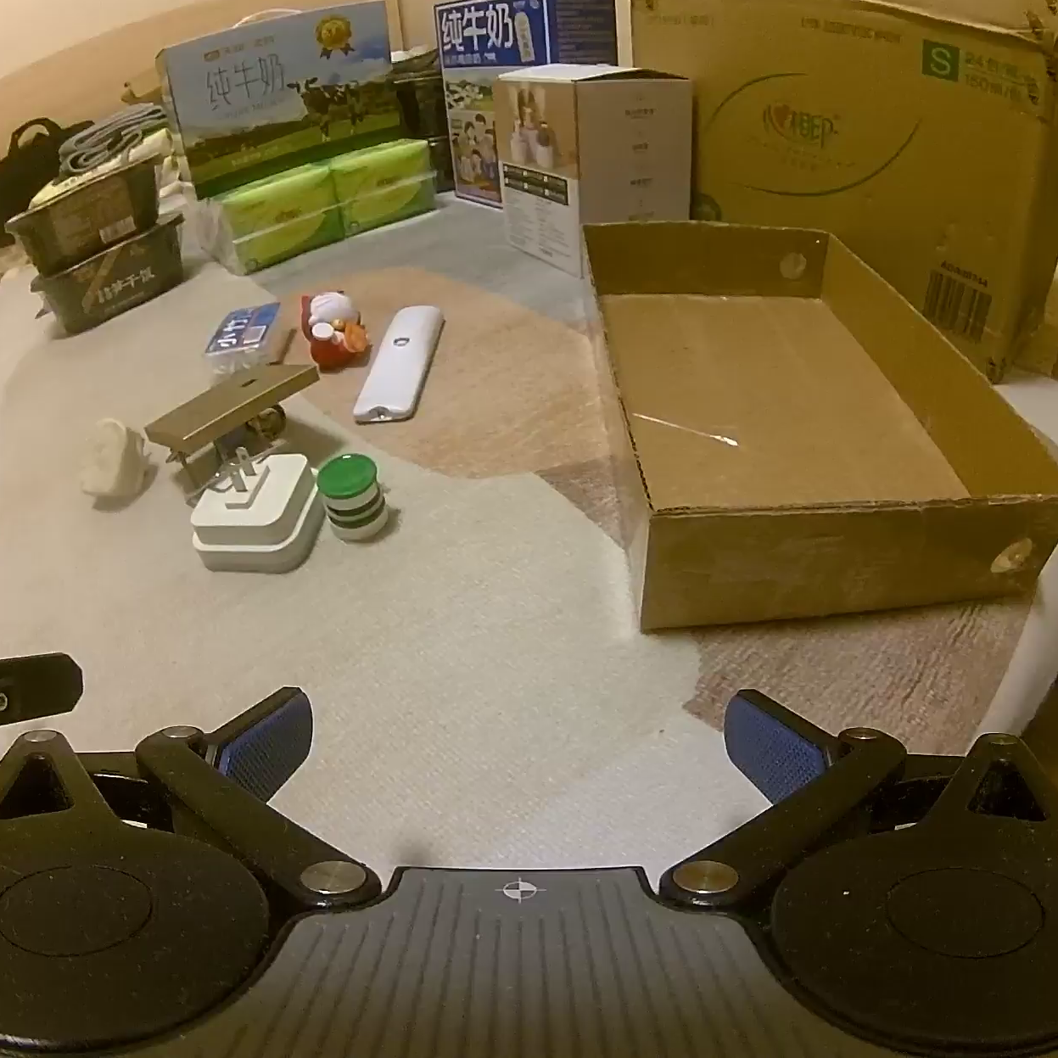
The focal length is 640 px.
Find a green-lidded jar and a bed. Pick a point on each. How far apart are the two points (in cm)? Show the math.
Green-lidded jar: at (351, 499), depth ~ 29.1 cm
Bed: at (436, 635), depth ~ 26.6 cm
Offset across the image ~ 7.4 cm
Depth offset = 29.1 - 26.6 = 2.5 cm
Total distance = sqrt(offset across the image**2 + depth offset**2) = sqrt(7.4**2 + 2.5**2) = 7.8 cm
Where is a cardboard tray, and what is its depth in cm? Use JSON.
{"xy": [818, 550], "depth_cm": 22.1}
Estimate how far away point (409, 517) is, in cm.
31.8
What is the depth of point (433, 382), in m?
0.411
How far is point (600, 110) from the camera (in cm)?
41.9
